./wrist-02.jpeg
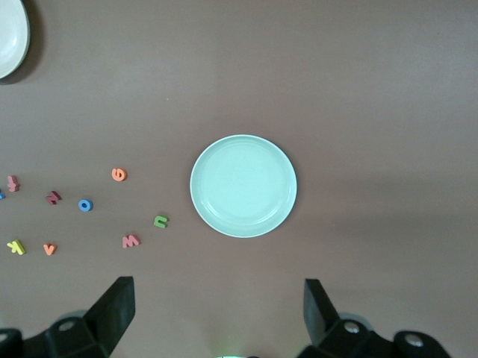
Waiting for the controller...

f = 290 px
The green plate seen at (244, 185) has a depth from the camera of fifty-six centimetres.
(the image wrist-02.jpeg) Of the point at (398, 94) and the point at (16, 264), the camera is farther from the point at (16, 264).
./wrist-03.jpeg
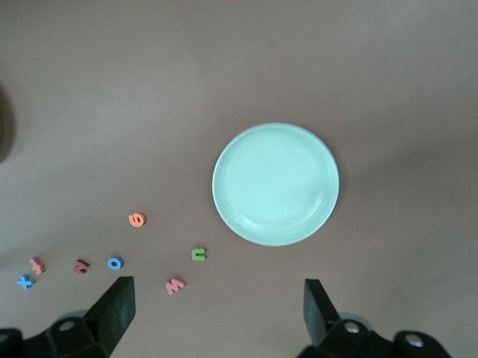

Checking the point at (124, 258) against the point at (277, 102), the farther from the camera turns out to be the point at (124, 258).
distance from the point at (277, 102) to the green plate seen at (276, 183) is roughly thirteen centimetres
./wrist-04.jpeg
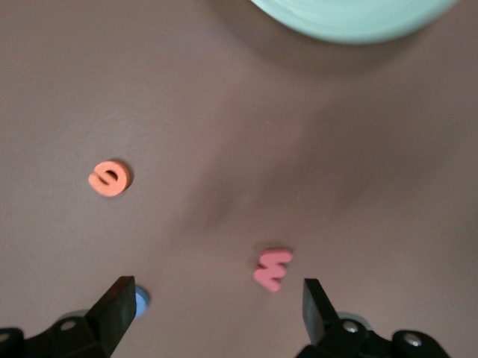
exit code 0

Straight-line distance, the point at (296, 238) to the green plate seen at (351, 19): sixteen centimetres.
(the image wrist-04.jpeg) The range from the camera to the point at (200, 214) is twenty-three centimetres.
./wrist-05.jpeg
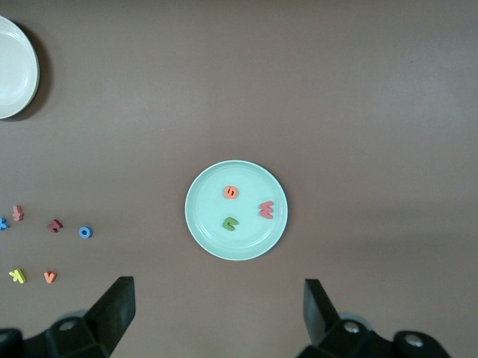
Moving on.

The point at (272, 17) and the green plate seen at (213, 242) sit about forty-five centimetres from each other.
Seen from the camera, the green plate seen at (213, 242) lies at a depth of fifty-eight centimetres.
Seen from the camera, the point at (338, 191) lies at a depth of fifty-six centimetres.
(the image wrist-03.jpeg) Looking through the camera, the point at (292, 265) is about fifty-two centimetres away.
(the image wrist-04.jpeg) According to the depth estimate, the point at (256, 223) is twenty-three centimetres from the camera.
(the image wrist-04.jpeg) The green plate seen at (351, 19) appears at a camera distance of nineteen centimetres.
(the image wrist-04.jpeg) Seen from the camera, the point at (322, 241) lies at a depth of twenty-four centimetres.
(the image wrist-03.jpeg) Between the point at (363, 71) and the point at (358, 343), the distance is forty-two centimetres.
